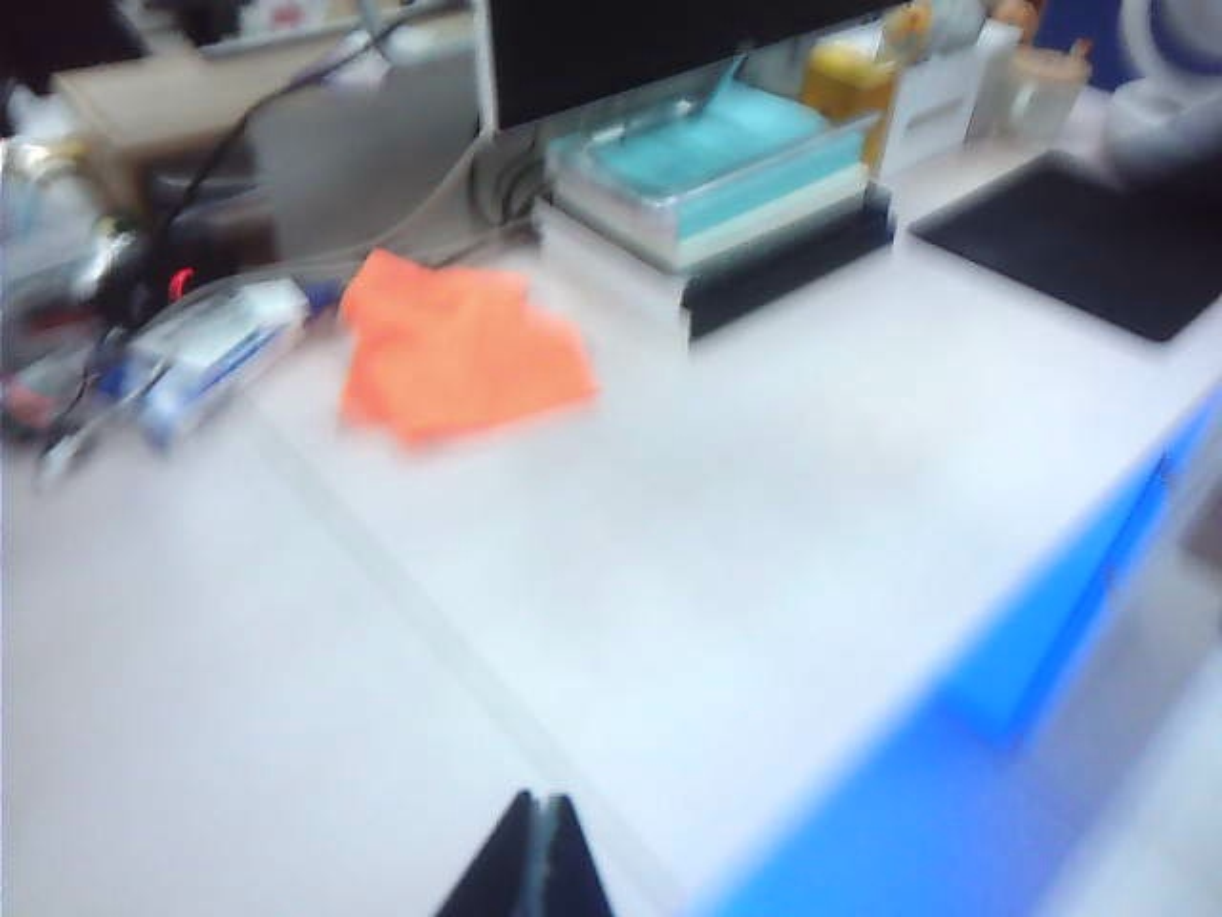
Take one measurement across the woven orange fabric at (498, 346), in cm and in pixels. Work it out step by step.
Real span ≈ 17.8 cm
Edges: (358, 346), (581, 346)
Span in the image = 581 - 358 = 223 px
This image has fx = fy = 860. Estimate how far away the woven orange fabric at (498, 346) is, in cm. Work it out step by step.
Depth = focal length · real span / span in the image = 860 · 17.8 / 223 = 68.6 cm
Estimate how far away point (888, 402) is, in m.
0.700
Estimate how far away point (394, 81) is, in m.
0.731
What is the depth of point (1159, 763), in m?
1.338
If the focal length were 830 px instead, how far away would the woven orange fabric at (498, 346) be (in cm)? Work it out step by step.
Depth = focal length · real span / span in the image = 830 · 17.8 / 223 = 66.3 cm
